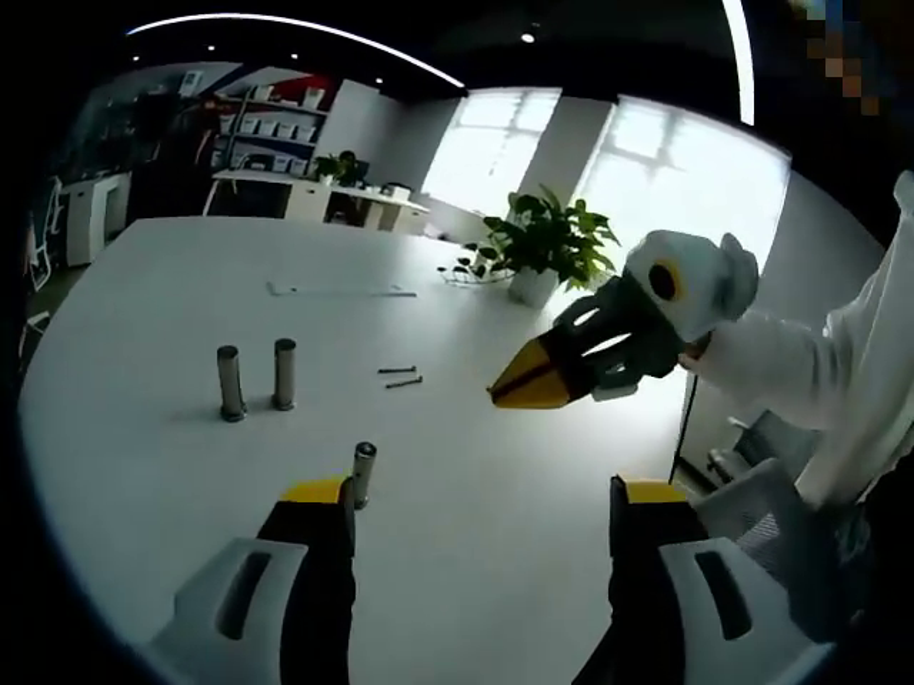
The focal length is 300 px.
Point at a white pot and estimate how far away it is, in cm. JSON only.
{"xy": [531, 288], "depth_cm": 87.0}
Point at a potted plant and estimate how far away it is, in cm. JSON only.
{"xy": [547, 246], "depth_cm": 80.2}
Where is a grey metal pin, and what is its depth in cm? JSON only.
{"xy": [233, 410], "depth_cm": 19.2}
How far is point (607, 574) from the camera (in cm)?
20.1
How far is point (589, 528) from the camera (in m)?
0.25
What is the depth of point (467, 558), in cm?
18.8
